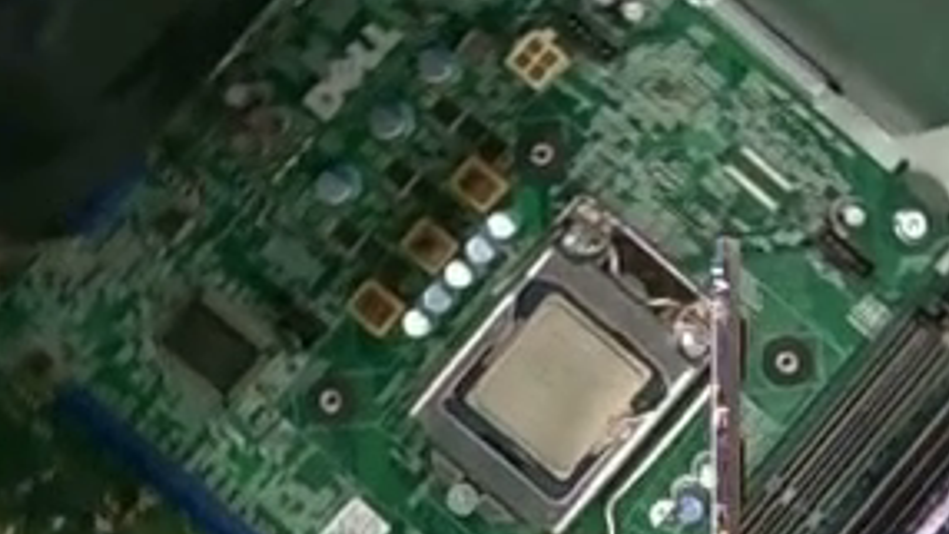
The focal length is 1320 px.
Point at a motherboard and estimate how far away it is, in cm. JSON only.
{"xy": [306, 469], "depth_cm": 30.4}
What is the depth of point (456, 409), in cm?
30.0
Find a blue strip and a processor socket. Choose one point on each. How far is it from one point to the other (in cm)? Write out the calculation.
Blue strip: at (77, 406), depth ≈ 29.6 cm
Processor socket: at (579, 369), depth ≈ 30.1 cm
Difference in the image plane ≈ 11.3 cm
Depth difference = 30.1 - 29.6 = 0.5 cm
Straight-line distance = √(difference in the image plane² + depth difference²) = √(11.3² + 0.5²) = 11.3 cm
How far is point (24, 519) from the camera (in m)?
0.241
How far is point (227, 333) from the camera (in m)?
0.302
